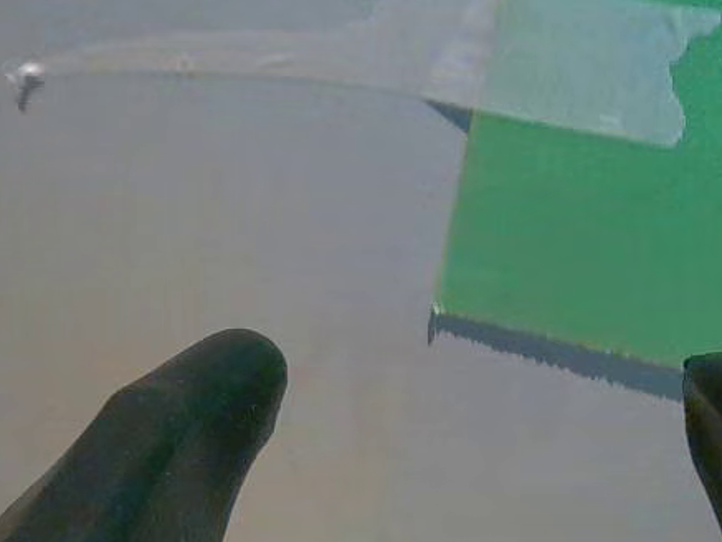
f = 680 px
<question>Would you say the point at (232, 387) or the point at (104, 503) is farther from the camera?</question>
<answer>the point at (232, 387)</answer>
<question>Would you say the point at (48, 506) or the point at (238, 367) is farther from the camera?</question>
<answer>the point at (238, 367)</answer>
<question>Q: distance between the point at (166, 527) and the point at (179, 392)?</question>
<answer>16 millimeters</answer>
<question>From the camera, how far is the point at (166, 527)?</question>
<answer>68 millimeters</answer>
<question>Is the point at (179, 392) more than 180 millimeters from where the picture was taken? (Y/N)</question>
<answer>N</answer>
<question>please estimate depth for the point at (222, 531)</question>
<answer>86 millimeters</answer>
